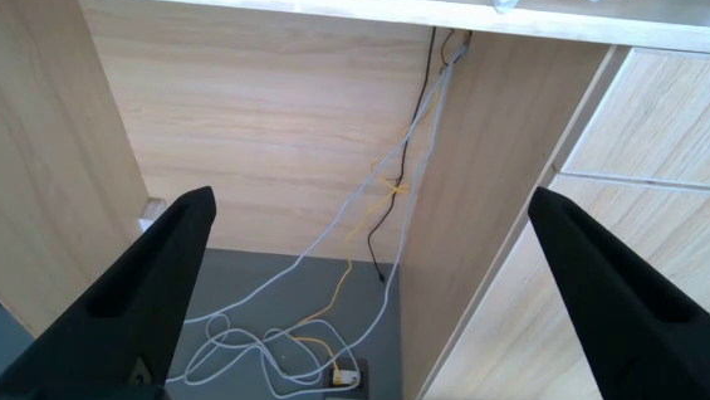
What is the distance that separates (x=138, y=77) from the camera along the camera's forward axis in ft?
3.029

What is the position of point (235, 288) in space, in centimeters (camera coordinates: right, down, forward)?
(-34.5, 25.9, 120.3)

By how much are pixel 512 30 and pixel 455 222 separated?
448mm

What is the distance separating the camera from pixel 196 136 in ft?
3.352

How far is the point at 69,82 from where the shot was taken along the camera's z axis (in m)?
0.818

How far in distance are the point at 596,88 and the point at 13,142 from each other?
0.847m

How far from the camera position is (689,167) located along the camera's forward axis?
15.92 inches

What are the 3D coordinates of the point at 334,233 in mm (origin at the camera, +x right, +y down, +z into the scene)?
(-58, 100, 1219)

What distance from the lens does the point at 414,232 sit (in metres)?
1.088

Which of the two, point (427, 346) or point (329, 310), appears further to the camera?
point (329, 310)

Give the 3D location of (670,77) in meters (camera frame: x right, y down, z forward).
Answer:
(0.250, -0.097, 0.345)

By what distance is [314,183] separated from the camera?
1.100 meters

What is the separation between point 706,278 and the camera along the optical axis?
0.518 metres

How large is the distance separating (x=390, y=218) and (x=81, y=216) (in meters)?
0.734

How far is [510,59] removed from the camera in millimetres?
574

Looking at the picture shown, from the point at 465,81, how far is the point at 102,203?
2.702 feet

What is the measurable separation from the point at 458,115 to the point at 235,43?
46.6 centimetres

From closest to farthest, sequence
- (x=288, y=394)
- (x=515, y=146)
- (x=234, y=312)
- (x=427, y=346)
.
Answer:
(x=515, y=146), (x=427, y=346), (x=288, y=394), (x=234, y=312)

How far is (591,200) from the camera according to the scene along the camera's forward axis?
17.28 inches

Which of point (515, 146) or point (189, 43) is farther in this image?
point (189, 43)

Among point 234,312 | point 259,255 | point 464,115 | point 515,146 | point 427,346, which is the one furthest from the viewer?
point 259,255

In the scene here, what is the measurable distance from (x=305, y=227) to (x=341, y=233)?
0.104m

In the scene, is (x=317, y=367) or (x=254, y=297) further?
(x=254, y=297)
